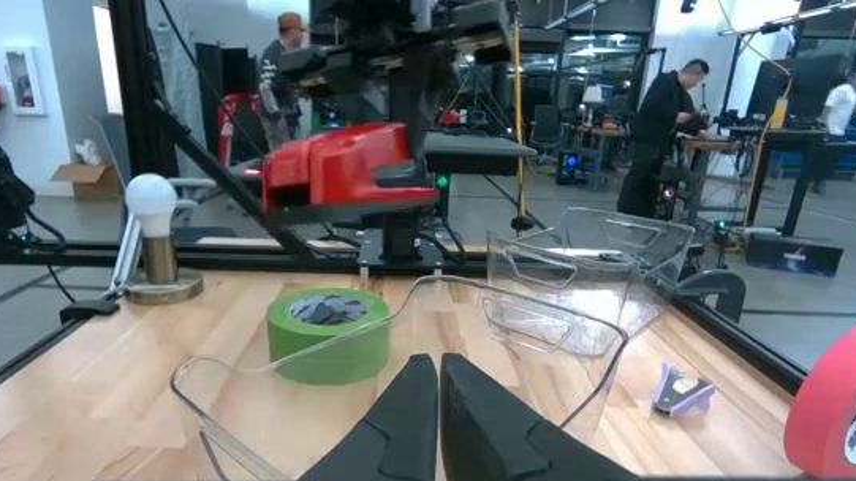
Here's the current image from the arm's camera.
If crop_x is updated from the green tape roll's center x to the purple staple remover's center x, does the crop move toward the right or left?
Right
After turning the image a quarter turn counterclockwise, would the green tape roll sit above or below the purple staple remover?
Below
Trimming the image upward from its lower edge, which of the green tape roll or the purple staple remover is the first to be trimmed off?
The purple staple remover
